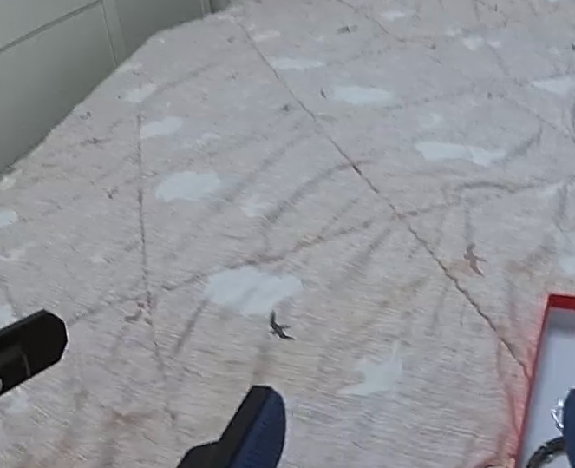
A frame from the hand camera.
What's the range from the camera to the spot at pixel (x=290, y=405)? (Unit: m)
around 0.417 m
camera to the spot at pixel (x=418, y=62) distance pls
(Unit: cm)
around 99.6 cm
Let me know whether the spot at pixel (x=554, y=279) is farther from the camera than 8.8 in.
yes
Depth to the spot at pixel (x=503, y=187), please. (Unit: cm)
around 59.8 cm
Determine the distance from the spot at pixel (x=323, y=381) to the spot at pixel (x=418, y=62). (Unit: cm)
around 76.6 cm
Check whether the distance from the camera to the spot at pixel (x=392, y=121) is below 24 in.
no
